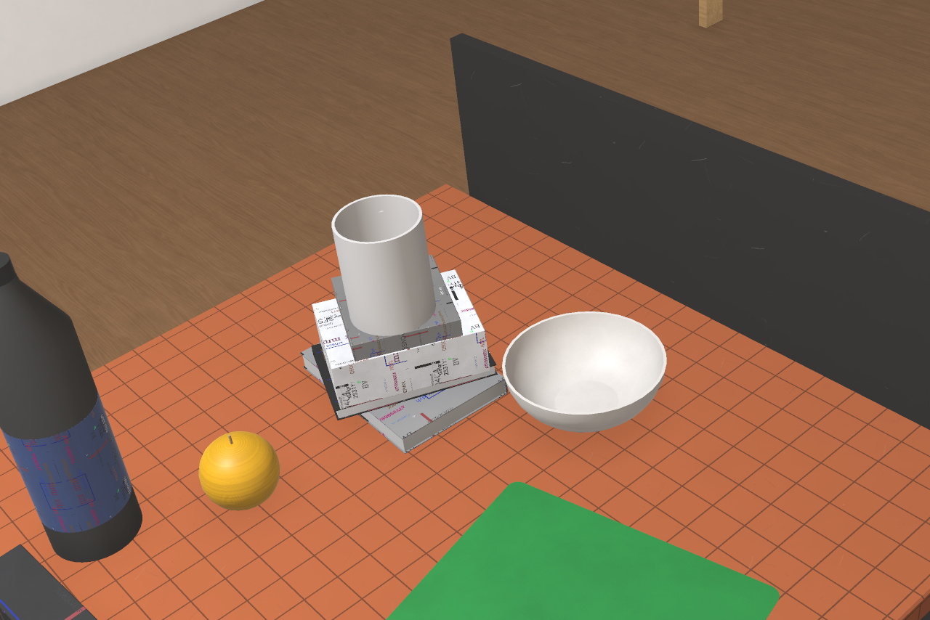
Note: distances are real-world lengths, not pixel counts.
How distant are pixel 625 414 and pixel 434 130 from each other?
8.134ft

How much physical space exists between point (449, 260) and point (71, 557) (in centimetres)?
57.1

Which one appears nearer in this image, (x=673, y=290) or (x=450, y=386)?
(x=450, y=386)

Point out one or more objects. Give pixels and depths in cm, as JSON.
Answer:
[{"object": "bowl", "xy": [585, 370], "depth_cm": 131.9}]

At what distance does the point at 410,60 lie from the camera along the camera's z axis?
13.077 feet

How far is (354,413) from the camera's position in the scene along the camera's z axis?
1280 millimetres

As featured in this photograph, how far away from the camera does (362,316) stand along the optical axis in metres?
1.231

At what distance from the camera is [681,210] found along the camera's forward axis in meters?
1.403

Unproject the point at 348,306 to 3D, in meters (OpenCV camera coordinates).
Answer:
(-0.115, -0.004, 1.248)

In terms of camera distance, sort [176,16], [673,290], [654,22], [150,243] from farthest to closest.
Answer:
[176,16], [654,22], [150,243], [673,290]

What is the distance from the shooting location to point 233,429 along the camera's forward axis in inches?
51.74

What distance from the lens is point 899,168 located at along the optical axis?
3165 mm

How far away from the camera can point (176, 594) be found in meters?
1.138

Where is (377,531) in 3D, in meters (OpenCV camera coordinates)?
(-0.081, 0.206, 1.173)

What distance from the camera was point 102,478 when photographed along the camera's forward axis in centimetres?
114.4

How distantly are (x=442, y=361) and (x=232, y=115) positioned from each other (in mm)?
2704

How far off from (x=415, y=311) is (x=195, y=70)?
308.9 cm

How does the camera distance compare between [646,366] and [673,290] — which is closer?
[646,366]
